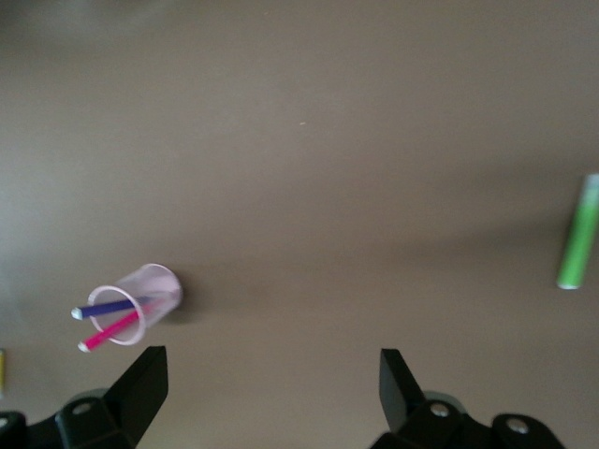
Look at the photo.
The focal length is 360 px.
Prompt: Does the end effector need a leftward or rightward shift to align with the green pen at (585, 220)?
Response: The lateral correction needed for the green pen at (585, 220) is to the right.

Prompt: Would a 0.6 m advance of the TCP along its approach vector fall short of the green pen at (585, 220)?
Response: No

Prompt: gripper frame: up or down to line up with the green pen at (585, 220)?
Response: In the gripper's frame, pointing straight at the green pen at (585, 220) requires the gripper to move up.

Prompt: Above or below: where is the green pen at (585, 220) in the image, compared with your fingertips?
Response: In the image, the green pen at (585, 220) is above the fingertips.

